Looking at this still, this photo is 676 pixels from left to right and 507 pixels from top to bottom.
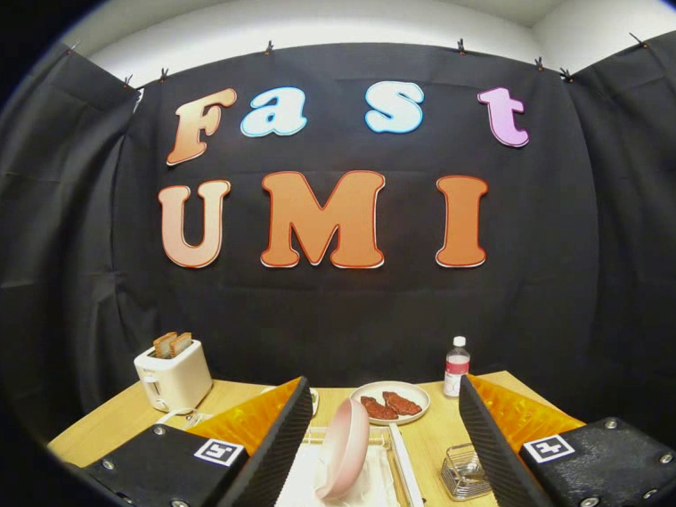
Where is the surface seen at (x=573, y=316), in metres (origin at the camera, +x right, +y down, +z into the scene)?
(0.756, 0.237, 0.700)

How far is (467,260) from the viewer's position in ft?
2.524

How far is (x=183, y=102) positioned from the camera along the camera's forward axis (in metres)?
0.825

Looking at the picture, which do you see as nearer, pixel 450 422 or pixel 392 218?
pixel 450 422

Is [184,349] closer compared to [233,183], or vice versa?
[184,349]

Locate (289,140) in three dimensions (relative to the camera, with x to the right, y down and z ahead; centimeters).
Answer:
(-15.5, -38.1, 79.7)

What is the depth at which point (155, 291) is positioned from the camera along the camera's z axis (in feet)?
2.804

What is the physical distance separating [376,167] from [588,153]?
0.786m

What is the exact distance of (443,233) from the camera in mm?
771

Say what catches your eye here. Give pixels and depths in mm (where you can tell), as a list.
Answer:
- pink plate [345,449]
- wire basket [461,471]
- white rack [404,474]: 252 mm

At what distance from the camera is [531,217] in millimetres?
749

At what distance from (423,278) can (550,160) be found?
637 mm

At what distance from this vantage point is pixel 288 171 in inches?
31.33

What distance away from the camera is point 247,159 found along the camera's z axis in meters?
0.807

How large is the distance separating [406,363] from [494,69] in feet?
3.980

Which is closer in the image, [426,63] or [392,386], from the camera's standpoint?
[392,386]

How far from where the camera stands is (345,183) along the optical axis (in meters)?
0.781

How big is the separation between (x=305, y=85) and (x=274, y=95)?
0.350ft
